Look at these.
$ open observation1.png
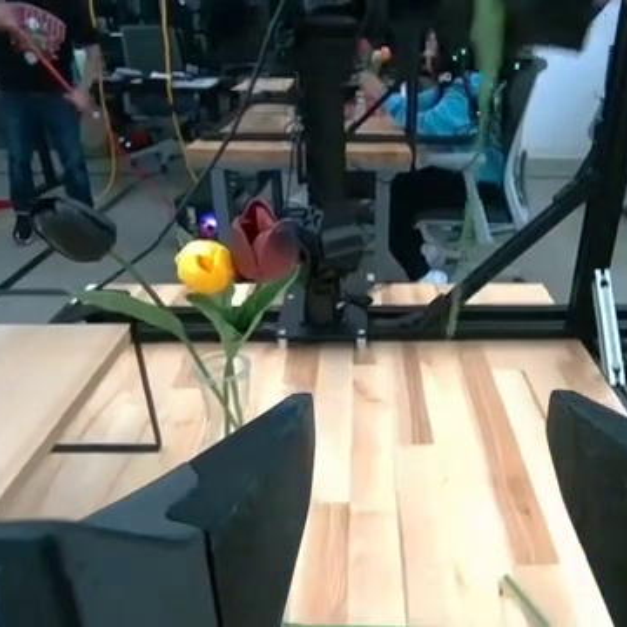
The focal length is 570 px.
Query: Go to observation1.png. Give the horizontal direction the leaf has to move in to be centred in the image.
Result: right
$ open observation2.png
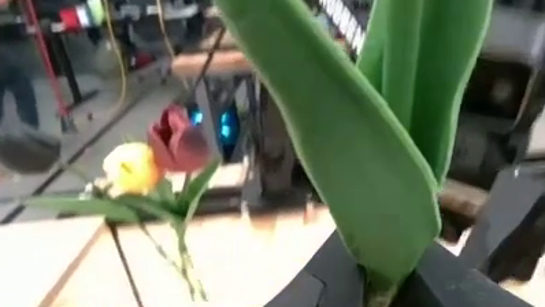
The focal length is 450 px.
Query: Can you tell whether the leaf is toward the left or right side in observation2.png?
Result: left
